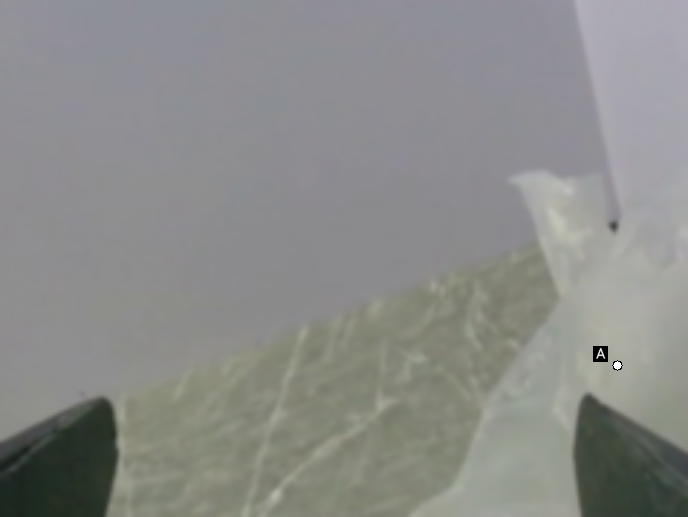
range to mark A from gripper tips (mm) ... 313
